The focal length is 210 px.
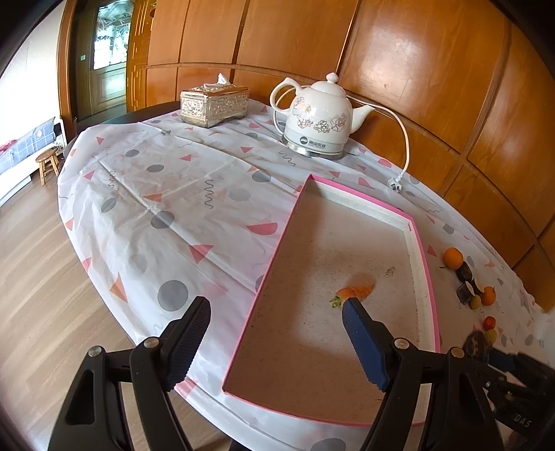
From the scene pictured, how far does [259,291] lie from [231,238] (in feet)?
0.301

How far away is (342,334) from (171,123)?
604 mm

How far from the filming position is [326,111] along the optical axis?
0.365 m

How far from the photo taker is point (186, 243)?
0.704ft

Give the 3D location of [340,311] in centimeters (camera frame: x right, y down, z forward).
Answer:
(6.3, 6.8, 19.4)

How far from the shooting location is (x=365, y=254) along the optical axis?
0.254 m

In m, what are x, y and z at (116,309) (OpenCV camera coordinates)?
(-0.171, 0.073, 0.174)

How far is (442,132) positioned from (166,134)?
2.194ft

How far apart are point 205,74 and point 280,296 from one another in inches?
34.80

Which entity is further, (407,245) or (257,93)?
(257,93)

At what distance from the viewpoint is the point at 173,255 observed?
0.201 m

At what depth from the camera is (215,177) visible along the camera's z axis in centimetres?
31.2

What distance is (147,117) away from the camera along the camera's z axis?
1.626 ft

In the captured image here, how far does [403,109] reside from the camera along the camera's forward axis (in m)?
0.380

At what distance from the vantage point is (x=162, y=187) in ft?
0.894

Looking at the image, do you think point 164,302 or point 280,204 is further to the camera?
point 280,204

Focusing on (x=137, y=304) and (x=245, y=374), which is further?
(x=137, y=304)
